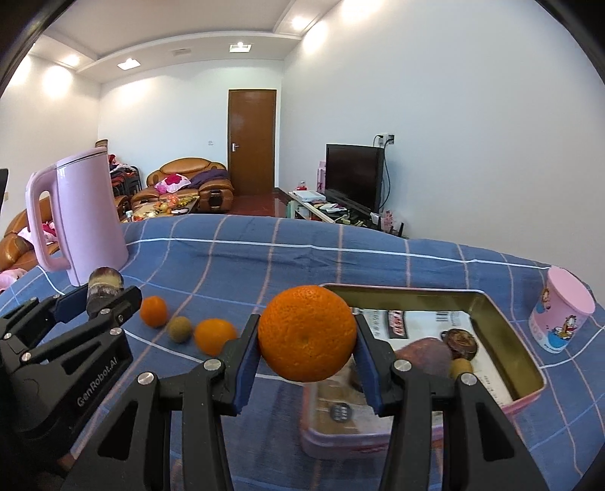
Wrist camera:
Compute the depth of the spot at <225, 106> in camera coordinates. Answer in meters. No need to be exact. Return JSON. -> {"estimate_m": 3.34}
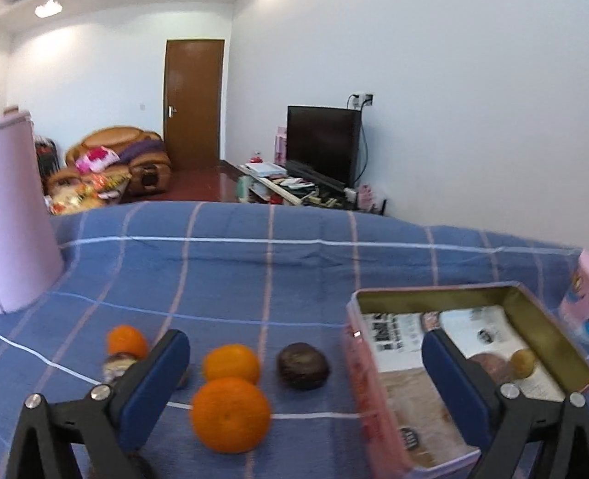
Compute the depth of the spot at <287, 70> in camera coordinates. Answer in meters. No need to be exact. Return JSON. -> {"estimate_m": 2.19}
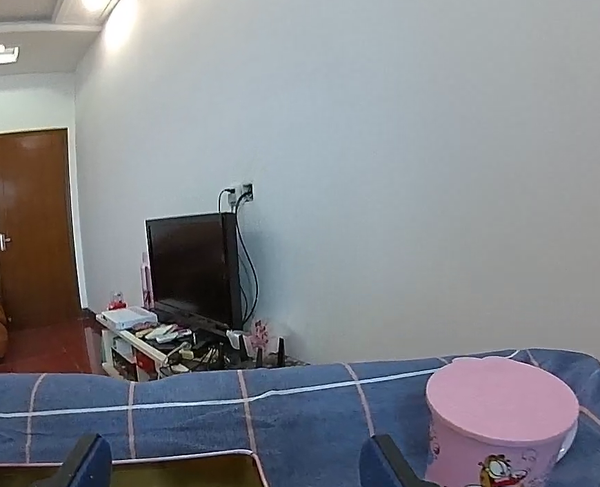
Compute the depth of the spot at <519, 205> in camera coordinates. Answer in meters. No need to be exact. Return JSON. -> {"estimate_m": 0.90}
